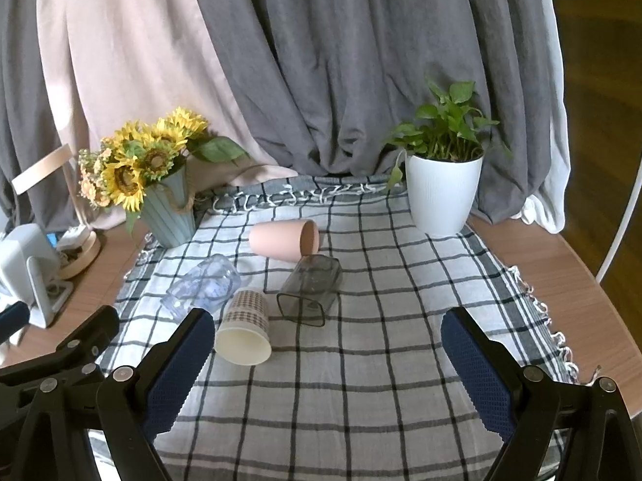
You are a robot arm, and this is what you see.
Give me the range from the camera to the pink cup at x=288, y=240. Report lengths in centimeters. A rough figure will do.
48 cm
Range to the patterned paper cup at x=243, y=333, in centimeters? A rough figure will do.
33 cm
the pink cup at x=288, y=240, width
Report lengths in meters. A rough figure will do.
0.07 m
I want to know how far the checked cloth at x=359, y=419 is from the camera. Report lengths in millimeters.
276 mm
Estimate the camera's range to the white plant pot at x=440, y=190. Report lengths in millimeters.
463 mm
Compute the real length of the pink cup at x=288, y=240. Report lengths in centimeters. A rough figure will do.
12 cm
